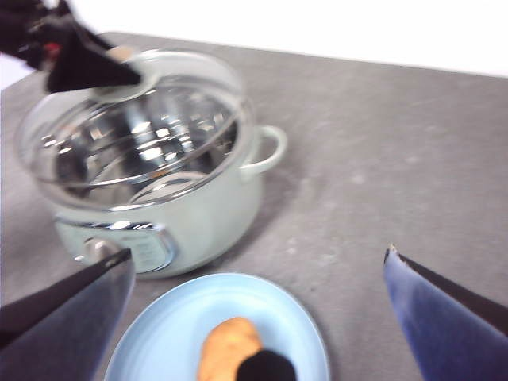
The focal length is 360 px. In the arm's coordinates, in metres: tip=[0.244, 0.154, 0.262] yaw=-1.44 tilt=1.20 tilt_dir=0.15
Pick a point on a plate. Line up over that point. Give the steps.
Plate: pixel (171, 325)
Where the gripper would land: below the picture
Error right in the picture ≈ -0.102 m
Error up in the picture ≈ 0.098 m
Picture right, in the arm's axes = (cos(yaw), sin(yaw)) = (cos(-1.44), sin(-1.44)) = (0.130, -0.991)
Picture up, in the arm's axes = (-sin(yaw), cos(yaw)) = (0.991, 0.130)
Move = error right * picture right + error up * picture up = -0.102 * (0.130, -0.991) + 0.098 * (0.991, 0.130) = (0.084, 0.114) m
New position = tip + move = (0.244, 0.154) + (0.084, 0.114) = (0.328, 0.268) m
Length of the move = sqrt(0.084^2 + 0.114^2) = 0.142 m
Lined up before moving (within 0.02 m)? 0.142 >= 0.02, so no
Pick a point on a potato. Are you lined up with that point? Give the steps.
Potato: pixel (228, 348)
Where the gripper would land: below the picture
Error right in the picture ≈ -0.034 m
Error up in the picture ≈ 0.051 m
Picture right, in the arm's axes = (cos(yaw), sin(yaw)) = (cos(-1.44), sin(-1.44)) = (0.130, -0.991)
Picture up, in the arm's axes = (-sin(yaw), cos(yaw)) = (0.991, 0.130)
Move = error right * picture right + error up * picture up = -0.034 * (0.130, -0.991) + 0.051 * (0.991, 0.130) = (0.046, 0.040) m
New position = tip + move = (0.244, 0.154) + (0.046, 0.040) = (0.290, 0.194) m
Length of the move = sqrt(0.046^2 + 0.040^2) = 0.061 m
Lined up (within 0.02 m)? 0.061 >= 0.02, so no
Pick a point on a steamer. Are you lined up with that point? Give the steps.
Steamer: pixel (207, 209)
Where the gripper would land: below the picture
Error right in the picture ≈ -0.058 m
Error up in the picture ≈ 0.166 m
Picture right, in the arm's axes = (cos(yaw), sin(yaw)) = (cos(-1.44), sin(-1.44)) = (0.130, -0.991)
Picture up, in the arm's axes = (-sin(yaw), cos(yaw)) = (0.991, 0.130)
Move = error right * picture right + error up * picture up = -0.058 * (0.130, -0.991) + 0.166 * (0.991, 0.130) = (0.157, 0.079) m
New position = tip + move = (0.244, 0.154) + (0.157, 0.079) = (0.401, 0.233) m
Length of the move = sqrt(0.157^2 + 0.079^2) = 0.176 m
Lined up (within 0.02 m)? 0.176 >= 0.02, so no
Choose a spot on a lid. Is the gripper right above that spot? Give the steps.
Lid: pixel (144, 128)
Where the gripper would land: below the picture
Error right in the picture ≈ -0.163 m
Error up in the picture ≈ 0.329 m
Picture right, in the arm's axes = (cos(yaw), sin(yaw)) = (cos(-1.44), sin(-1.44)) = (0.130, -0.991)
Picture up, in the arm's axes = (-sin(yaw), cos(yaw)) = (0.991, 0.130)
Move = error right * picture right + error up * picture up = -0.163 * (0.130, -0.991) + 0.329 * (0.991, 0.130) = (0.305, 0.204) m
New position = tip + move = (0.244, 0.154) + (0.305, 0.204) = (0.549, 0.358) m
Length of the move = sqrt(0.305^2 + 0.204^2) = 0.367 m
Lined up (within 0.02 m)? 0.367 >= 0.02, so no
